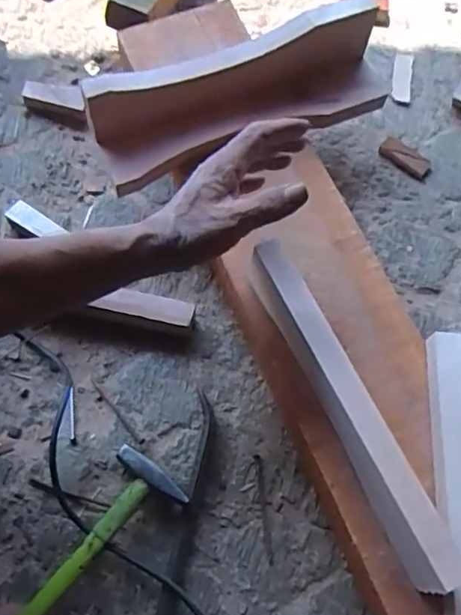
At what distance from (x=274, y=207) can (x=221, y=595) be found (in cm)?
36.4

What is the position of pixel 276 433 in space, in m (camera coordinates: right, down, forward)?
(0.048, 0.133, 0.596)

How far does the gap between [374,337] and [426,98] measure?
15.21 inches

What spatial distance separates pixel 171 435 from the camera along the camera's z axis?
59.1cm

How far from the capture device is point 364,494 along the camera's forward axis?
504 mm

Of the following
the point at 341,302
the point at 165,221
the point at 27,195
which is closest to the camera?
the point at 165,221

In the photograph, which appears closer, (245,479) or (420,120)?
(245,479)

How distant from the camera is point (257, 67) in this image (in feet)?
2.059

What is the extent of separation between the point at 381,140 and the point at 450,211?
0.129 metres

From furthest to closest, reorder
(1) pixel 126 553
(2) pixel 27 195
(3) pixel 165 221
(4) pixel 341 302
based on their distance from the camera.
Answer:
(2) pixel 27 195
(4) pixel 341 302
(1) pixel 126 553
(3) pixel 165 221

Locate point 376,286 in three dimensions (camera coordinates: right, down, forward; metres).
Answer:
(0.148, -0.020, 0.600)

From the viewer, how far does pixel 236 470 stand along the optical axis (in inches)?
22.76

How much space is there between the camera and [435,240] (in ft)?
2.318

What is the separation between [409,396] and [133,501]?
285 millimetres

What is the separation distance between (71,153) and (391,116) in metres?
0.418

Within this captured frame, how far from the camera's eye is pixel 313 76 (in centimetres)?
67.5

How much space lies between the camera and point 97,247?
0.434 m

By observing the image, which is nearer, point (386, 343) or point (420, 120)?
point (386, 343)

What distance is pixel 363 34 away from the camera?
0.664m

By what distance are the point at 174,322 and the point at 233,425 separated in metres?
0.126

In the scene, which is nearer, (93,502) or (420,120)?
(93,502)

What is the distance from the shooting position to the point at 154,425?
0.595 m

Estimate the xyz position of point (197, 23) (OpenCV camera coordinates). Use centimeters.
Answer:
(-4.2, -35.3, 74.5)
